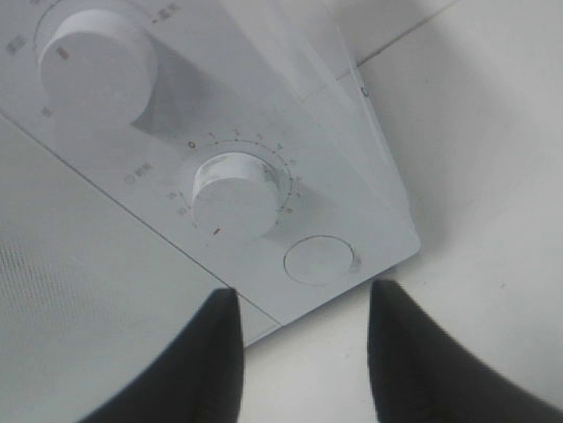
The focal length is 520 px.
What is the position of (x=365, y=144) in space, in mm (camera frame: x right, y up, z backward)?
(44, 35, -272)

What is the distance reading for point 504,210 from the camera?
26.5 centimetres

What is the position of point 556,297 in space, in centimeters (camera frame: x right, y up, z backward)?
(11.5, -3.6, -21.9)

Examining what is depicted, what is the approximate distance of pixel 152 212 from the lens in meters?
0.234

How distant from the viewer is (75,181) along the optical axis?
0.222 m

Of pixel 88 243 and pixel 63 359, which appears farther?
pixel 63 359

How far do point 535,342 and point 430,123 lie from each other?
17.3cm

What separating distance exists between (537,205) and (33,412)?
31.1 cm

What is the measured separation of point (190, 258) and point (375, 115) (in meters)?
0.179

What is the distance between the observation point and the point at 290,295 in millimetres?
277

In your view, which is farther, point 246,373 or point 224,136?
point 246,373

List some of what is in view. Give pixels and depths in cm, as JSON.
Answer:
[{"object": "round button", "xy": [319, 260], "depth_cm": 26.1}]

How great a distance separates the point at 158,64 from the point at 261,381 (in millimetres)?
186

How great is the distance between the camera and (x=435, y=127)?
13.37 inches

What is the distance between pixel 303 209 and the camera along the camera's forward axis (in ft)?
0.784

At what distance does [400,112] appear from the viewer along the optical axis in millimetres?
374

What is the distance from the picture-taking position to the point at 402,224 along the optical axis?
25.0 centimetres

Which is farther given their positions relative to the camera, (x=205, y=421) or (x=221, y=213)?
(x=221, y=213)
